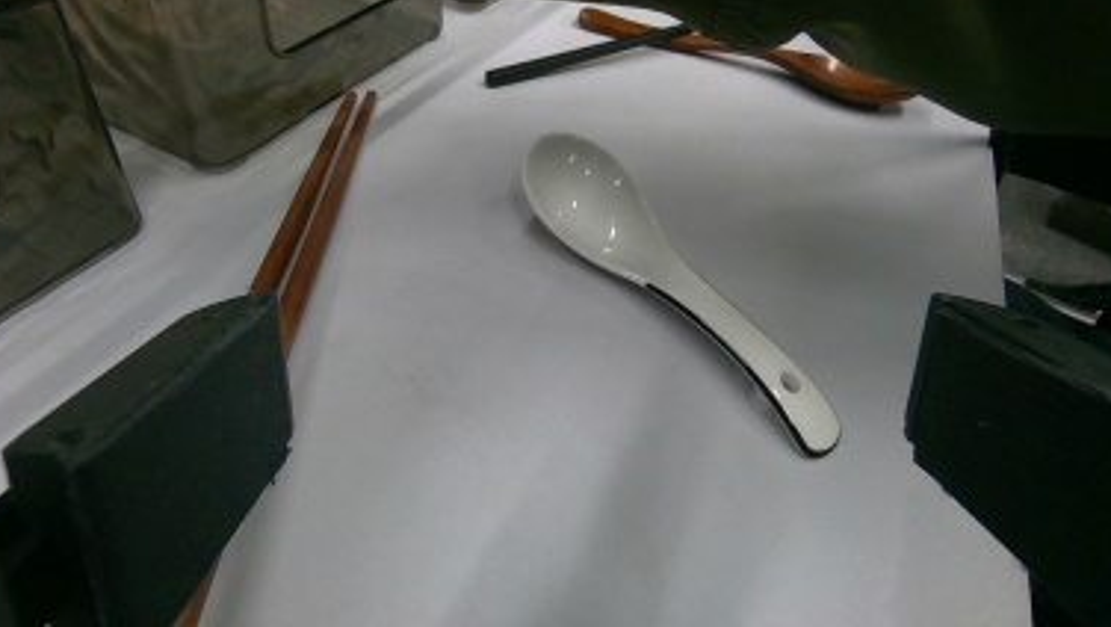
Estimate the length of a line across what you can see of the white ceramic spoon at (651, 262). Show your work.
Physical size ≈ 13.3 cm
Edge pixels: (534, 145), (834, 446)
Apparent size = √((834 − 534)² + (446 − 145)²) = 425 px
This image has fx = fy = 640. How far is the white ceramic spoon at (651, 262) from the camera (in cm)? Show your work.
Depth = focal length × physical size ÷ apparent size = 640 × 13.3 ÷ 425 = 20.0 cm
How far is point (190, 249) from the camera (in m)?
0.20
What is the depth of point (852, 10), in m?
0.18
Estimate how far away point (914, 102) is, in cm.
33.8
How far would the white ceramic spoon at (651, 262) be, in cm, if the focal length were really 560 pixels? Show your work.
Depth = focal length × physical size ÷ apparent size = 560 × 13.3 ÷ 425 = 17.5 cm
